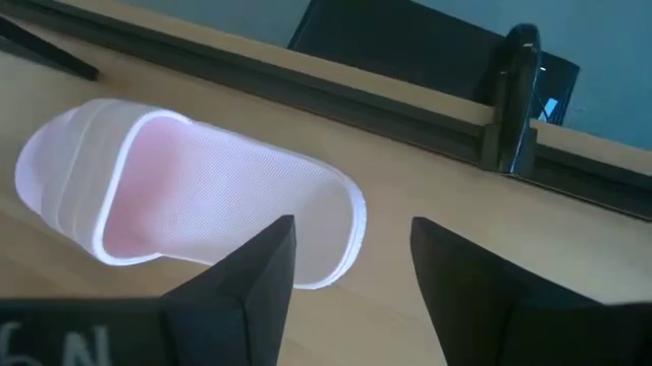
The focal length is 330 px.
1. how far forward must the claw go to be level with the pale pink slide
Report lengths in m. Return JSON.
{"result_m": 0.094}
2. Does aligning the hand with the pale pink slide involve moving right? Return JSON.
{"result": false}
